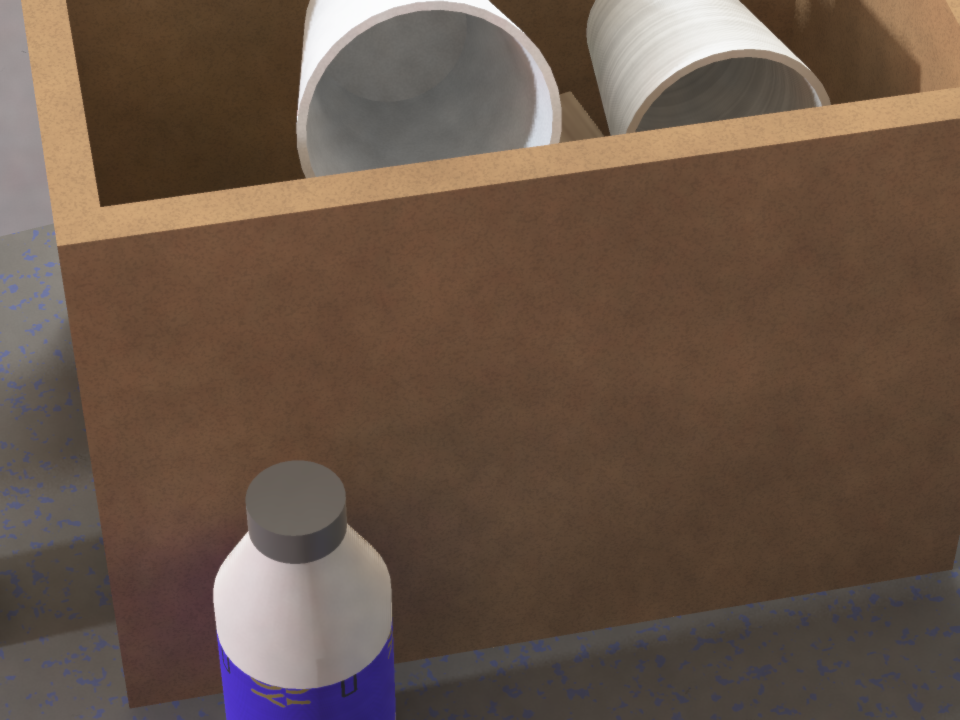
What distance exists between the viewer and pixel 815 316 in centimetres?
82.8

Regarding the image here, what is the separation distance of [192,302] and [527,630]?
0.211 m

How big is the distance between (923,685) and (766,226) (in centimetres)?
20.1

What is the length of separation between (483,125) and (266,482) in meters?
0.159

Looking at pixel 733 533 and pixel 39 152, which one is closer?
pixel 733 533

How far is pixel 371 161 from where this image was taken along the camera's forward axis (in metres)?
0.864

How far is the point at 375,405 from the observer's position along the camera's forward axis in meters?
0.813

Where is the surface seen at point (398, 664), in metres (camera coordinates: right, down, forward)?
(-0.029, 0.107, 0.910)

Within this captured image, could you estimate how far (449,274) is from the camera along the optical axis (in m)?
0.780

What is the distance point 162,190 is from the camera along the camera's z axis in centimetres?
97.9

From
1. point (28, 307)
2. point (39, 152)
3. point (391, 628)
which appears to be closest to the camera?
point (391, 628)

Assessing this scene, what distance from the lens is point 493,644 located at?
91.4 centimetres

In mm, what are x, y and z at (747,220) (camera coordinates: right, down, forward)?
(82, -43, 790)

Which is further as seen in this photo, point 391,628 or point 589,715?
point 589,715

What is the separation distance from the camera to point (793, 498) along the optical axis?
0.891 m

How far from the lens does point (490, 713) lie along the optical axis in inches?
35.24

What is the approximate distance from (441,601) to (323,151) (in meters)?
0.164
